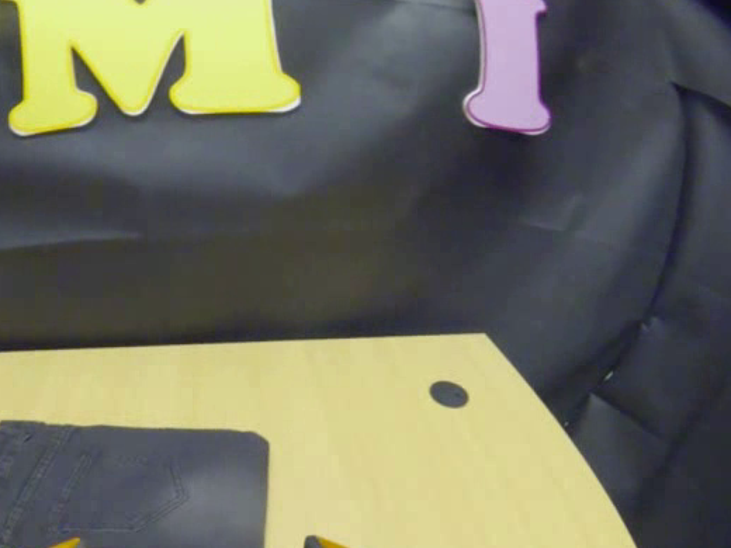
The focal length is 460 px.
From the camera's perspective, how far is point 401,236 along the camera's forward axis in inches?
26.23

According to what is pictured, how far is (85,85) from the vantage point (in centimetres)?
44.5

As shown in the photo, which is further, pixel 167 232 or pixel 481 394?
pixel 481 394

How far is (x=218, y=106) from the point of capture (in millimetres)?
505

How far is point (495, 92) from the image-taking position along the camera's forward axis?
0.609 m

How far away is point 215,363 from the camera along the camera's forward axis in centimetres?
59.3

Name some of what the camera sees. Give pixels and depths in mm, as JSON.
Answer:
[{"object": "jeans", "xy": [80, 502], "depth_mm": 286}]

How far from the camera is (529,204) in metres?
0.723

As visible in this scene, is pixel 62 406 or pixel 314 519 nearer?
pixel 314 519

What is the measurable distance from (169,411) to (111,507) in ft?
0.641

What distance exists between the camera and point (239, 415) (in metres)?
0.499

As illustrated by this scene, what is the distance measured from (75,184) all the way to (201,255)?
7.92 inches

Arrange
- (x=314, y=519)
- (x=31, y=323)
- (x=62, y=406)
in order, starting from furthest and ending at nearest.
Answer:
(x=31, y=323) → (x=62, y=406) → (x=314, y=519)

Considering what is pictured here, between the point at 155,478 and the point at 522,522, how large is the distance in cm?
39.4

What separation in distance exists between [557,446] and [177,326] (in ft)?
1.891

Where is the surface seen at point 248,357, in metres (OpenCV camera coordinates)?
(-0.168, 0.136, 0.621)

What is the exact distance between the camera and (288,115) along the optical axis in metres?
0.537

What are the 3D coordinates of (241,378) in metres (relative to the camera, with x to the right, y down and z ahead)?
(-0.164, 0.159, 0.569)
